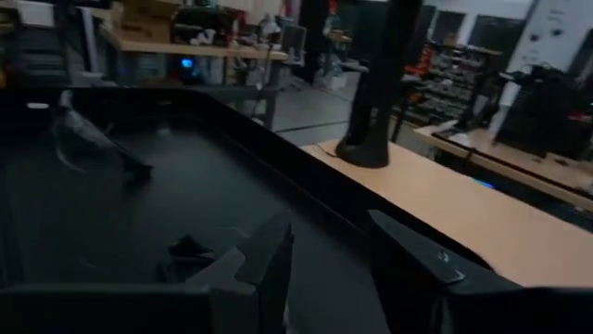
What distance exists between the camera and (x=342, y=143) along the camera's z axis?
5.045ft

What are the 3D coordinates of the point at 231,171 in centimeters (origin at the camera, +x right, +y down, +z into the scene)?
(-7.3, 0.3, 32.7)

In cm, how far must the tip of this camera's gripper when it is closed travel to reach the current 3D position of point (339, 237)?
16.1

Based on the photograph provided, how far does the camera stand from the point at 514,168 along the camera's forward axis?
2.06m

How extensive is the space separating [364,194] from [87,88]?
0.33 meters

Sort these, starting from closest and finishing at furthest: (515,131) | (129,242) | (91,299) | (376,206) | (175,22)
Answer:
(91,299) → (129,242) → (376,206) → (175,22) → (515,131)

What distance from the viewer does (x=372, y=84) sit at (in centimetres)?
138.4

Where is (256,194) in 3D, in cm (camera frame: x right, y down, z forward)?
(-4.2, 2.6, 29.6)

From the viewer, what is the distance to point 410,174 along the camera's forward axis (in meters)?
1.40

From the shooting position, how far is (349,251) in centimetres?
24.8

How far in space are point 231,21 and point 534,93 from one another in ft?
7.75

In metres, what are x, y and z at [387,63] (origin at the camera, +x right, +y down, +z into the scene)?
(0.395, -0.462, 1.316)

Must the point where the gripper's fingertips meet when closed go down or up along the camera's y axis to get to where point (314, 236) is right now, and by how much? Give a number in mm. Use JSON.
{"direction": "down", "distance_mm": 40}

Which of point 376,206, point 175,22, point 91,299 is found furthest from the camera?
point 175,22

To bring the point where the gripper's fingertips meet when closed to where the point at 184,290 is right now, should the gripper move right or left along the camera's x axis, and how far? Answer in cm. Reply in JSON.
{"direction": "left", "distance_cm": 2.4}

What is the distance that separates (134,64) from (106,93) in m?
1.86

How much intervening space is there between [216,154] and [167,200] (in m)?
0.11

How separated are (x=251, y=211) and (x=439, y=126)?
2726mm

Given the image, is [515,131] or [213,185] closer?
[213,185]

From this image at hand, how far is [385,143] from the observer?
1.50 metres

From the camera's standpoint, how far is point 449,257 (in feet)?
0.23

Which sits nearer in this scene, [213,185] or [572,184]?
[213,185]

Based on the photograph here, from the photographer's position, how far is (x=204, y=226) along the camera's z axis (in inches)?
9.47

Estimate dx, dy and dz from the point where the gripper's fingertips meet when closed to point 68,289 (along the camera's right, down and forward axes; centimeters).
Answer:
(-3.8, -0.4, -7.4)

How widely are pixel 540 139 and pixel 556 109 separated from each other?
9.21 inches

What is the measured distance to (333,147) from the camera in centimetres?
156.8

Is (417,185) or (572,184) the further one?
(572,184)
